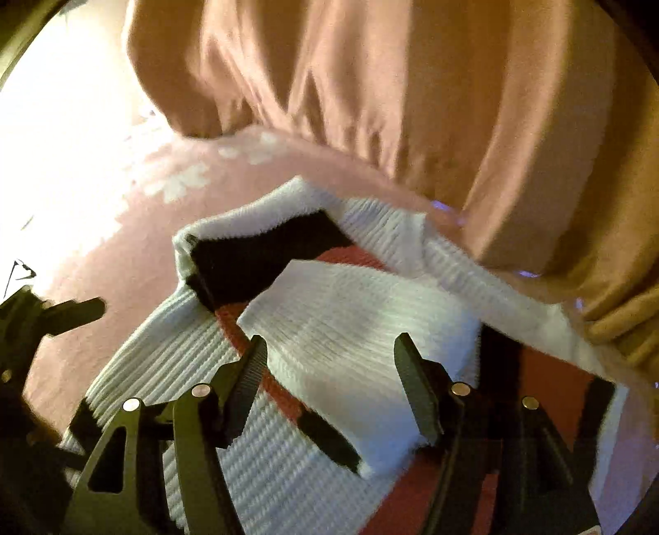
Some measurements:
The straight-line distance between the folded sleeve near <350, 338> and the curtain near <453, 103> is twenty-seven centimetres.
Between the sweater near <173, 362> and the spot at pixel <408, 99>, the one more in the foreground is the sweater near <173, 362>.
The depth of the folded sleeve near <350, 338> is sixteen centimetres.
